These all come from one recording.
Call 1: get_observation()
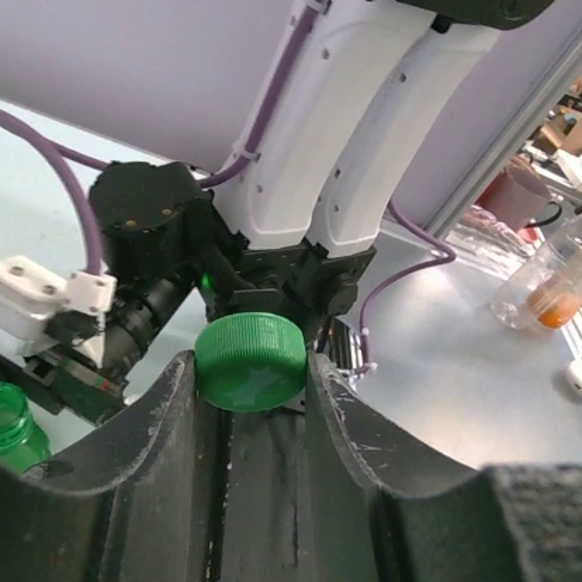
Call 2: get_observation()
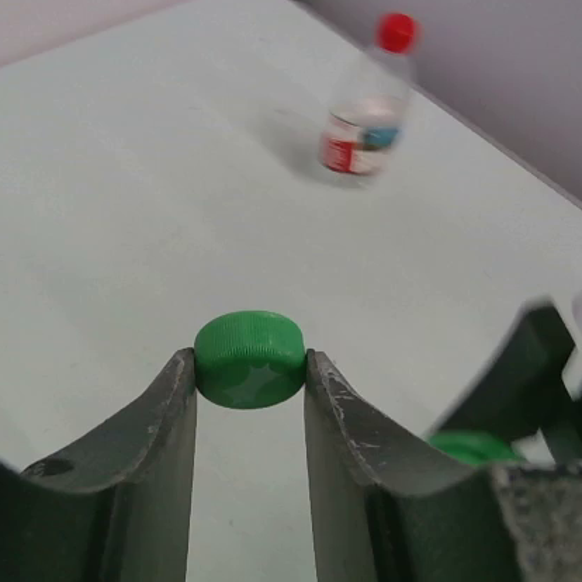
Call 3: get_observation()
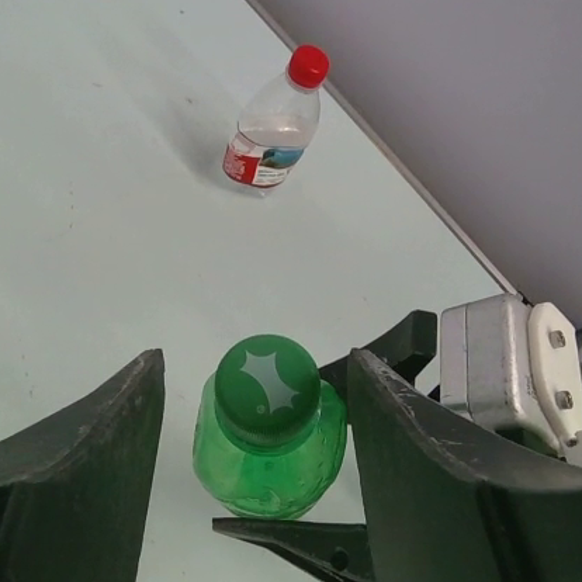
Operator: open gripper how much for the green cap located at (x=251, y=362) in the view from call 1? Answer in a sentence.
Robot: The green cap located at (x=251, y=362) in the view from call 1 is roughly 1.1 inches across.
